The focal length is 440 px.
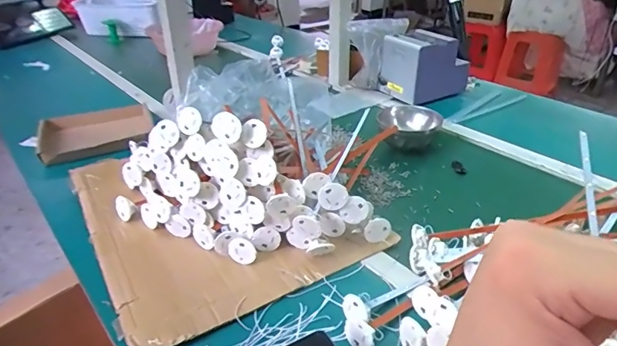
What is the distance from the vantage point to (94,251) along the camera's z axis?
2.080 feet

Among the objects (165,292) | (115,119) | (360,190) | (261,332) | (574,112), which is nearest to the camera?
(261,332)

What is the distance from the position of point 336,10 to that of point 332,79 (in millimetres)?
189

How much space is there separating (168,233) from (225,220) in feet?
0.313

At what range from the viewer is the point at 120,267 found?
63.3cm

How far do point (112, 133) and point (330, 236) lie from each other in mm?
643

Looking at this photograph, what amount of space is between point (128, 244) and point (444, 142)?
2.072ft

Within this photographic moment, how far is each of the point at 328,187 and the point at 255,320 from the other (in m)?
0.188

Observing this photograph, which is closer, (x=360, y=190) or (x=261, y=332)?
(x=261, y=332)

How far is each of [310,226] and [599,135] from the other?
89.1 centimetres

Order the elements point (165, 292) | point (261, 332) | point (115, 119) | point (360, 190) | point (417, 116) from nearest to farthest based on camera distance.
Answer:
point (261, 332) → point (165, 292) → point (360, 190) → point (417, 116) → point (115, 119)

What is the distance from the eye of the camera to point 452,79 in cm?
110.9

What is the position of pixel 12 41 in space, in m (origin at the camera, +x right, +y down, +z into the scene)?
(-1.072, -0.478, 1.600)

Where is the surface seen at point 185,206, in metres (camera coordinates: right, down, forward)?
(-0.174, 0.048, 0.626)

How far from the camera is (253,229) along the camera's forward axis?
1.984 ft

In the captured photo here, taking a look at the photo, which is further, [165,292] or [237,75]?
[237,75]

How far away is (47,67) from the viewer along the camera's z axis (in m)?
1.268

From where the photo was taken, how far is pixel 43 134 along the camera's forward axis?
0.940m

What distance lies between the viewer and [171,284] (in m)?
0.583

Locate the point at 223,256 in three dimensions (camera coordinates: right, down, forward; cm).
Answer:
(-11.5, 11.3, 59.9)

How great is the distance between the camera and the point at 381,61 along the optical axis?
1.119m

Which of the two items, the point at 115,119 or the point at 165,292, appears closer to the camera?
the point at 165,292

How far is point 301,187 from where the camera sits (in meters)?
0.589
